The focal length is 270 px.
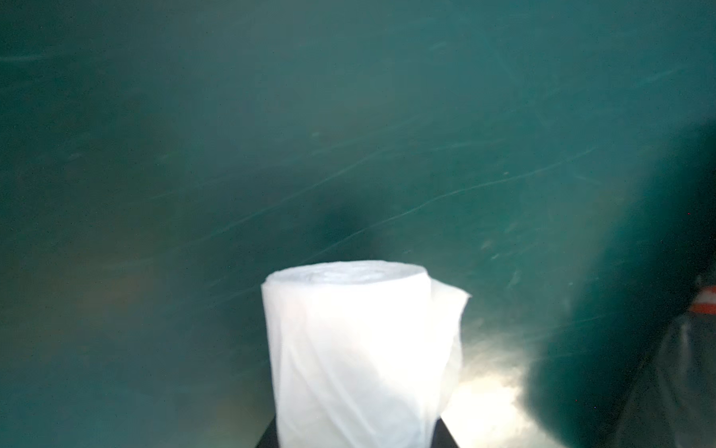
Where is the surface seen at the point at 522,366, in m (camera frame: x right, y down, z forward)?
(0.066, 0.054, 0.107)

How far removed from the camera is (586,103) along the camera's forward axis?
0.347ft

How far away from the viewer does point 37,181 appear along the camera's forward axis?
9.3 centimetres

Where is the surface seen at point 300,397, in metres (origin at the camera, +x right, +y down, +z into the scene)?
(-0.014, 0.040, 0.064)

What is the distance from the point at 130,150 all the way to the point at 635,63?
0.624ft

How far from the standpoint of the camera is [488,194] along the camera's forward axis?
104mm

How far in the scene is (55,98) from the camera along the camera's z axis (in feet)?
0.305

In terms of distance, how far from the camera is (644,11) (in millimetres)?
107

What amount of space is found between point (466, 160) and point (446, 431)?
83 millimetres

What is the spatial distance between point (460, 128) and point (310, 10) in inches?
2.65

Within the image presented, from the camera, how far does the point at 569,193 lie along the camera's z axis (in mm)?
106

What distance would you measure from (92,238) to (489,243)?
0.148 m

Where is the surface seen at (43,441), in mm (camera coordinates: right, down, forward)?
(-120, 77, 95)

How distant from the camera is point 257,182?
3.87 inches

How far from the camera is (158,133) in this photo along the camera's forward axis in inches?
3.77

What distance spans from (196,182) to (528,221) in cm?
12.6

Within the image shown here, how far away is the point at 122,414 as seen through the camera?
0.097 metres
